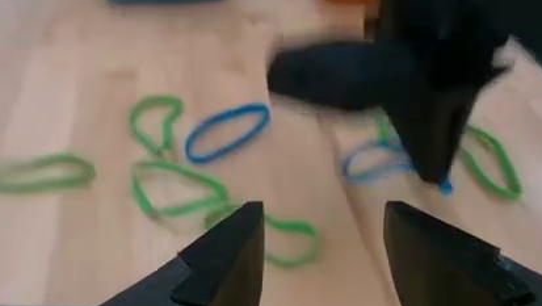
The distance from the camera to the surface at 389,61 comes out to 18 cm.
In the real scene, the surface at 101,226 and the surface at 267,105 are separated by 15 cm, point to point.
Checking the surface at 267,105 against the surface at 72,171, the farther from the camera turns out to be the surface at 267,105.
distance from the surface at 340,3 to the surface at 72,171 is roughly 32 cm
